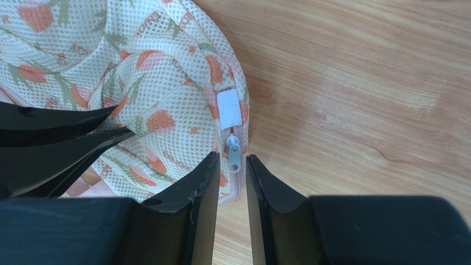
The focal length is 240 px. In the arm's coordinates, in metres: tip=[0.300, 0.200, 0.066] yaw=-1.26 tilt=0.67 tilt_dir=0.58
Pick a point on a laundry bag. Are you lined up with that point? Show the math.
Laundry bag: pixel (136, 54)
Spot straight below the gripper: (232, 157)
Offset right in the image ≈ -0.080 m
Offset up in the image ≈ 0.067 m
Image right, in the arm's axes = (cos(yaw), sin(yaw)) = (cos(-1.26), sin(-1.26)) = (0.306, -0.952)
Image up, in the arm's axes = (-sin(yaw), cos(yaw)) = (0.952, 0.306)
Move = offset right × image right + offset up × image up = -0.080 × (0.306, -0.952) + 0.067 × (0.952, 0.306) = (0.039, 0.097) m
New position = tip + move = (0.300, 0.200) + (0.039, 0.097) = (0.339, 0.297) m
Distance to move = √(0.039² + 0.097²) = 0.105 m
Lined up (within 0.02 m)? 0.105 ≥ 0.02, so no
